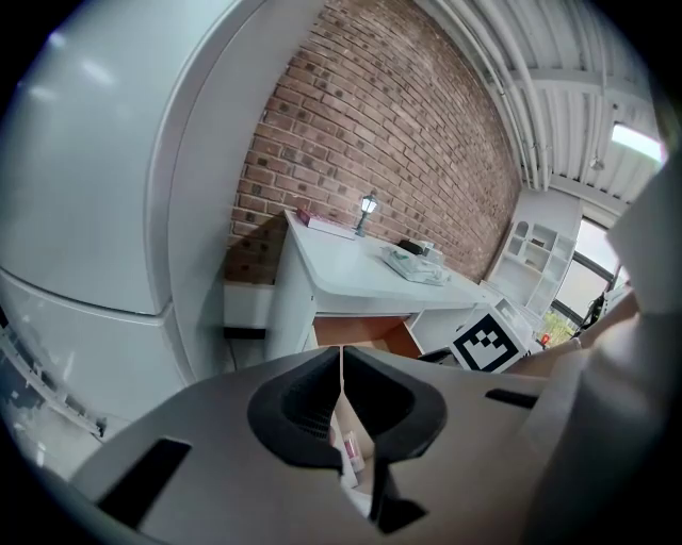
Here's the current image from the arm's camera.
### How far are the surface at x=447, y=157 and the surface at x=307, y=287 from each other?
123.2 centimetres

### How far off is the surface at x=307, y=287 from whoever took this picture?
28.4 centimetres

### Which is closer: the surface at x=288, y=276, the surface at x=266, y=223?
The surface at x=288, y=276

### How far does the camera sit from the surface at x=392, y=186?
79.5 centimetres

